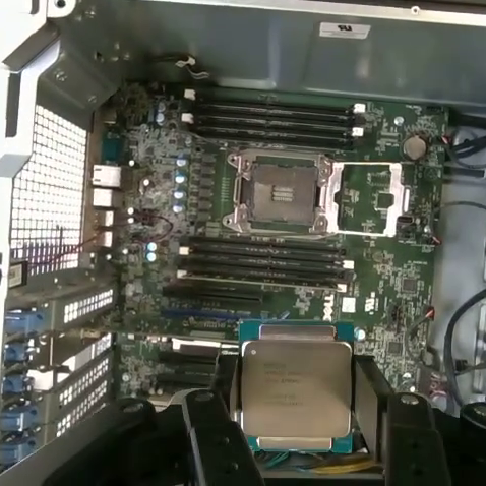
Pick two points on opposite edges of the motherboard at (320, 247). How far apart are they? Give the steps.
Actual size ≈ 28.8 cm
Edge pixels: (115, 237), (433, 254)
Size in the image = √((433 − 115)² + (254 − 237)²) = 318 px
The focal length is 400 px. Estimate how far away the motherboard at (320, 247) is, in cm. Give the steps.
Depth = focal length × actual size ÷ size in the image = 400 × 28.8 ÷ 318 = 36.2 cm
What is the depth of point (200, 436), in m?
0.091
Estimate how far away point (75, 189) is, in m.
0.312
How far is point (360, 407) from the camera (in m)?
0.143
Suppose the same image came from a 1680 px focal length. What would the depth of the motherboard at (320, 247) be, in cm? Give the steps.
Depth = focal length × actual size ÷ size in the image = 1680 × 28.8 ÷ 318 = 152.2 cm
